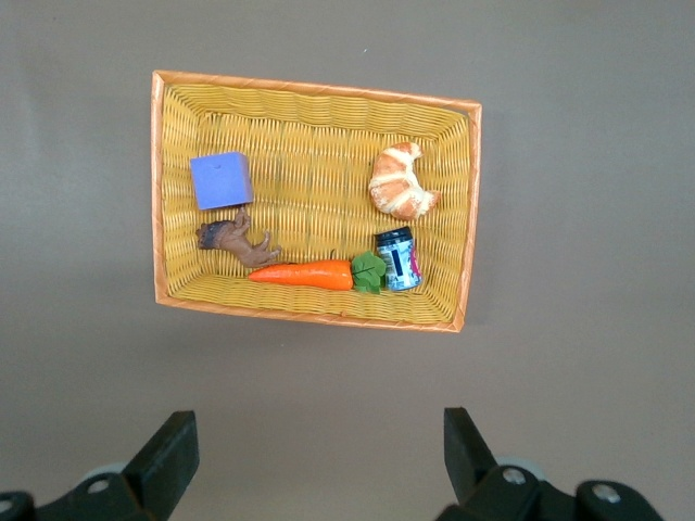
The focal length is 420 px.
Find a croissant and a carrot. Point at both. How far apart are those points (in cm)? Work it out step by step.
Croissant: at (401, 181), depth ≈ 51.9 cm
Carrot: at (308, 274), depth ≈ 55.2 cm
Difference across the image ≈ 16.4 cm
Depth difference = 55.2 - 51.9 = 3.3 cm
Straight-line distance = √(difference across the image² + depth difference²) = √(16.4² + 3.3²) = 16.7 cm
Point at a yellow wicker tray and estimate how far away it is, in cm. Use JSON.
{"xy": [315, 318], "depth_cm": 52.5}
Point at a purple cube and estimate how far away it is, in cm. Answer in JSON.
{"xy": [220, 181], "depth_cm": 49.7}
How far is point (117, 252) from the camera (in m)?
0.568
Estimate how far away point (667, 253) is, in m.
0.576
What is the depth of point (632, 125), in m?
0.555
